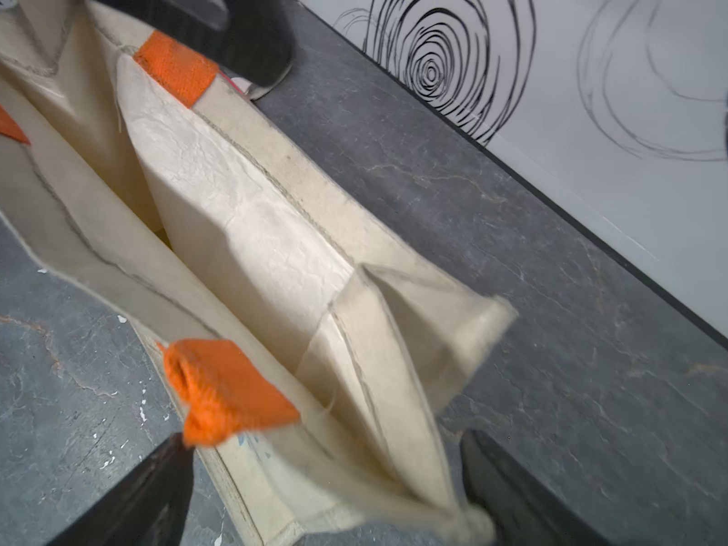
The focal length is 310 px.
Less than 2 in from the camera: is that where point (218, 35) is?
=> no
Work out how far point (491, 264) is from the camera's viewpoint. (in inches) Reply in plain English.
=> The z-distance from the camera to point (491, 264) is 15.6 in.
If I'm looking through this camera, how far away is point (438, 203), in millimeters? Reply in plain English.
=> Point (438, 203) appears at a camera distance of 429 mm.
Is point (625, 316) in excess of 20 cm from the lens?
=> yes
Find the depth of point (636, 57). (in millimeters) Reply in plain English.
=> Along the camera's viewing axis, point (636, 57) is 357 mm out.
